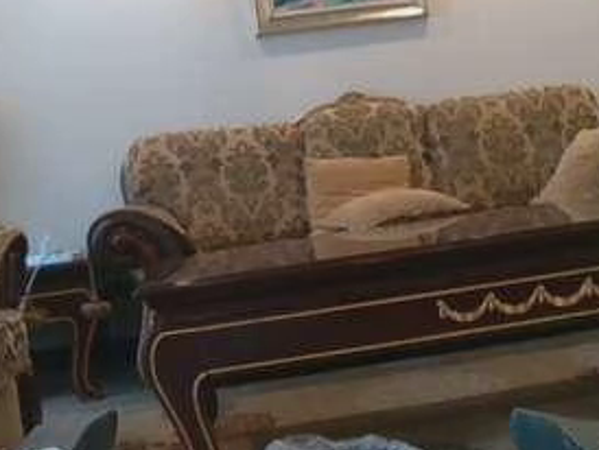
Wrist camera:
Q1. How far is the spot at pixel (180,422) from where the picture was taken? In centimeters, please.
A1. Roughly 177 cm from the viewpoint.

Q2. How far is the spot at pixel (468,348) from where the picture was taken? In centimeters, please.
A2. Roughly 302 cm from the viewpoint.

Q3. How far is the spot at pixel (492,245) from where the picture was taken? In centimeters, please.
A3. Roughly 182 cm from the viewpoint.

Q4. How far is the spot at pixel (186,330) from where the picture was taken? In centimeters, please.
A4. Roughly 176 cm from the viewpoint.

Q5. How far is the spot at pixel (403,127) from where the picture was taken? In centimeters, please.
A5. Roughly 372 cm from the viewpoint.

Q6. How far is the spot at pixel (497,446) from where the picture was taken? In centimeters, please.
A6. Roughly 203 cm from the viewpoint.

